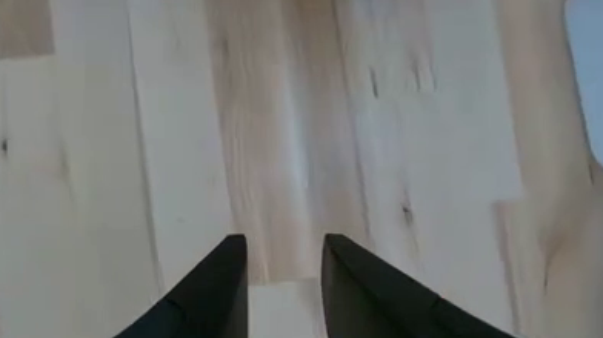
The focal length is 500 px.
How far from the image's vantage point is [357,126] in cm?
30.1

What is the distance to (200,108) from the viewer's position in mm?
284

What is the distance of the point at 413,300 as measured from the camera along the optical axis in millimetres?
76

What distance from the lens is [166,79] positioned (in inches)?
11.08

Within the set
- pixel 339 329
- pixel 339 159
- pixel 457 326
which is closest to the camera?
pixel 457 326

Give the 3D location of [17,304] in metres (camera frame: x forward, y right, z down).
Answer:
(0.257, -0.157, 0.075)

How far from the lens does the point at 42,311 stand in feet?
0.851

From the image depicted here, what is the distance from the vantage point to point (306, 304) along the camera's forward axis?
11.31 inches

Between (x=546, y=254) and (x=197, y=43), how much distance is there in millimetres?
241

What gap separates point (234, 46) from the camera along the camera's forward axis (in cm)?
29.0

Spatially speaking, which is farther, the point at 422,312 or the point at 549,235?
the point at 549,235

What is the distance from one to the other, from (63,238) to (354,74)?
192 mm

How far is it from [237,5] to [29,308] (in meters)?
0.209

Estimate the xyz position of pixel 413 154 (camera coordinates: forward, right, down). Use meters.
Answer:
(0.306, 0.064, -0.009)

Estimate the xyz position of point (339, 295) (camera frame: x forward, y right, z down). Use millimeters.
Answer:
(91, 6, 23)

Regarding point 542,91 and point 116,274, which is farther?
point 542,91

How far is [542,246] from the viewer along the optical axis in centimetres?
31.7

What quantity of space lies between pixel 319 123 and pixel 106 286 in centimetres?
15.2

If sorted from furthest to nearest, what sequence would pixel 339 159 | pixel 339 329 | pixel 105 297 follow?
pixel 339 159
pixel 105 297
pixel 339 329

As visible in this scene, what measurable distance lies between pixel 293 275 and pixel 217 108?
0.105 m

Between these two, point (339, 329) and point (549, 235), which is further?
point (549, 235)

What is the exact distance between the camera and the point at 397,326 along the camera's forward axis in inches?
2.68
